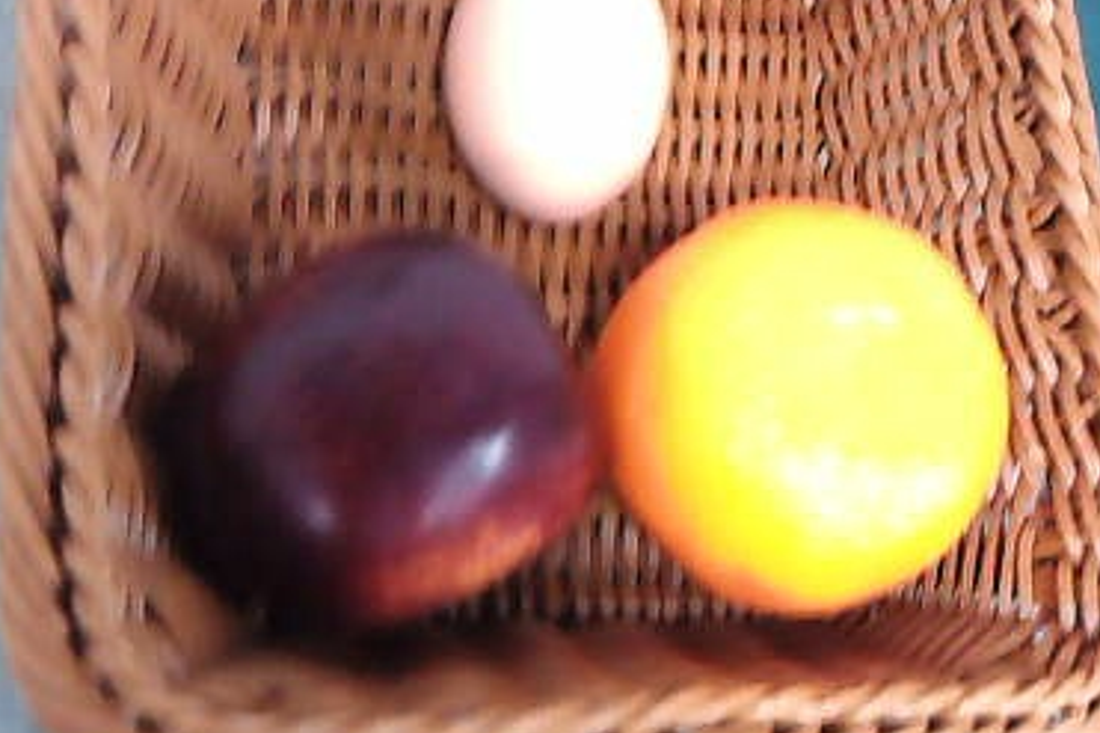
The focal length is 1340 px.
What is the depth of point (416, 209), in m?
0.279
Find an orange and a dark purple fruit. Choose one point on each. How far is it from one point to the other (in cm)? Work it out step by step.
Orange: pixel (802, 378), depth ~ 23.0 cm
Dark purple fruit: pixel (378, 446), depth ~ 20.1 cm
Difference across the image ~ 6.6 cm
Depth difference = 23.0 - 20.1 = 2.9 cm
Total distance = sqrt(difference across the image**2 + depth difference**2) = sqrt(6.6**2 + 2.9**2) = 7.2 cm
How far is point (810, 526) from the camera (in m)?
0.231
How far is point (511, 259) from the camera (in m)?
0.284
